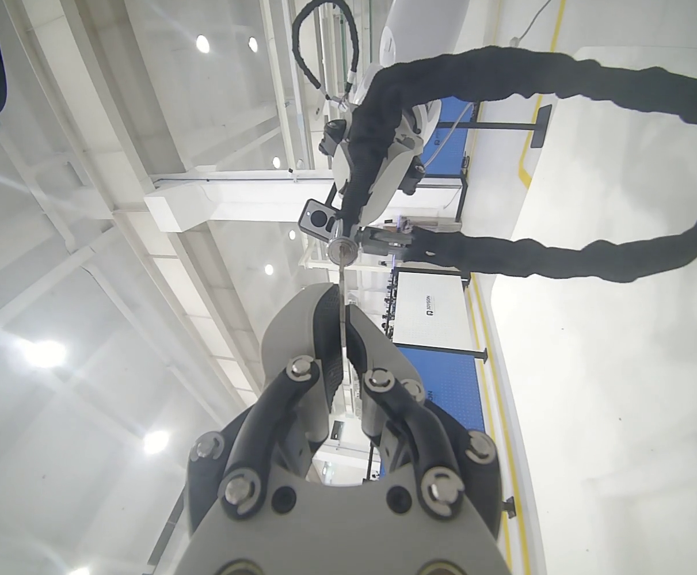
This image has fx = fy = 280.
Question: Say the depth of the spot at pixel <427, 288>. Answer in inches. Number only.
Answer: 149.6

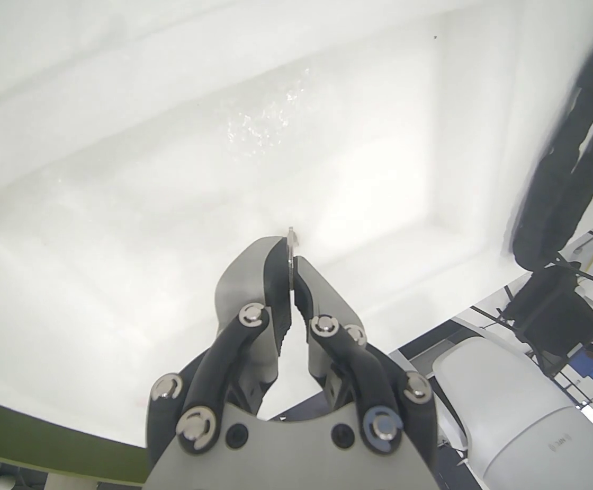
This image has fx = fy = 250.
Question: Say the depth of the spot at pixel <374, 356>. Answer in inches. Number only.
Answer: 3.1

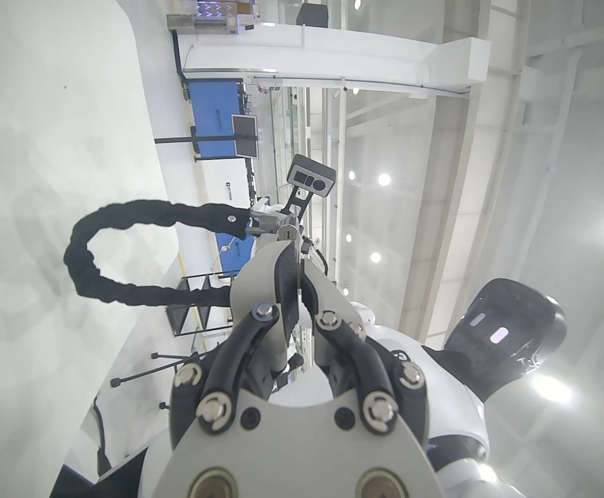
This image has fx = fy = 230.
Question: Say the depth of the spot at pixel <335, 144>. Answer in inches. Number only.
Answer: 199.3

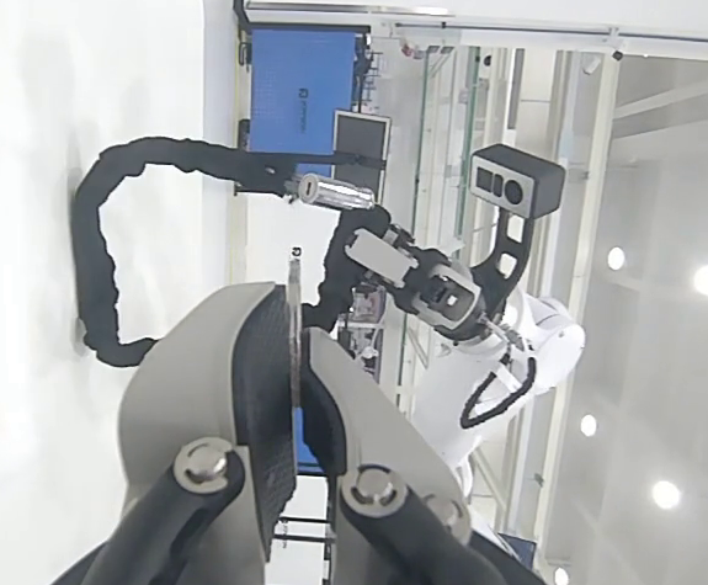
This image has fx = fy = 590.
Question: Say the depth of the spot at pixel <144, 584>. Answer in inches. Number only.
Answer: 2.8

